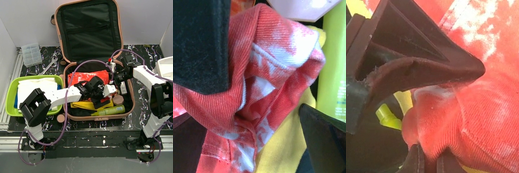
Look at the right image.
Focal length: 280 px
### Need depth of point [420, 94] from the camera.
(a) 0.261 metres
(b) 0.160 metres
(b) 0.160 metres

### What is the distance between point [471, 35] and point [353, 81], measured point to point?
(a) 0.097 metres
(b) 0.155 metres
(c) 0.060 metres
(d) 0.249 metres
(a) 0.097 metres

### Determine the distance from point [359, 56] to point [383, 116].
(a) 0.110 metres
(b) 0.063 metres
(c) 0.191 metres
(c) 0.191 metres

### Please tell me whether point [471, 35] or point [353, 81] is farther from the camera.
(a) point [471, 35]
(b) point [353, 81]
(a) point [471, 35]

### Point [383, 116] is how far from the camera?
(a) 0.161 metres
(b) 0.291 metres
(b) 0.291 metres

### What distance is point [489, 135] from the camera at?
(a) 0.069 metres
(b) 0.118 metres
(b) 0.118 metres

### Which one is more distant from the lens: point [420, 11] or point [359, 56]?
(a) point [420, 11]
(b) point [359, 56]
(a) point [420, 11]

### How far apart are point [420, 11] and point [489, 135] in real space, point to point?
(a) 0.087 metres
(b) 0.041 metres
(a) 0.087 metres

